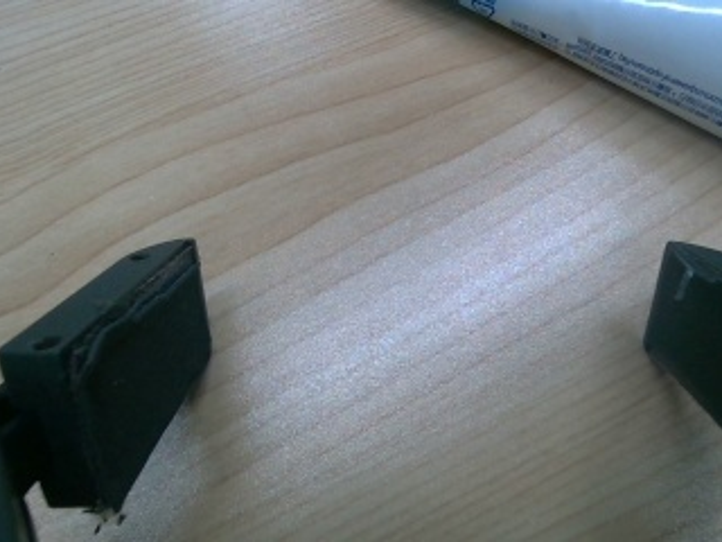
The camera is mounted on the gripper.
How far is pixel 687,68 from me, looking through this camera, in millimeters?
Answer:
105 millimeters
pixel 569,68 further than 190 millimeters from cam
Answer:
No
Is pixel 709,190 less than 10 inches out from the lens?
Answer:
Yes
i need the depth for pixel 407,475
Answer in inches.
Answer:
3.6 inches
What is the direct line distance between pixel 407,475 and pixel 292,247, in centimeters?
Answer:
5.3 centimeters
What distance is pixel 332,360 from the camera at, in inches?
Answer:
3.9 inches
